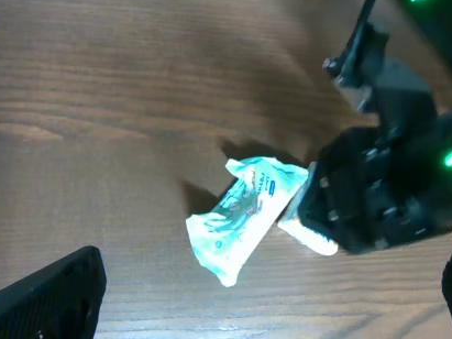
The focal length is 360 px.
Q1. does the gripper need to shift right to line up with the snack packet near [227, 230]
Format: JSON
A1. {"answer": false}

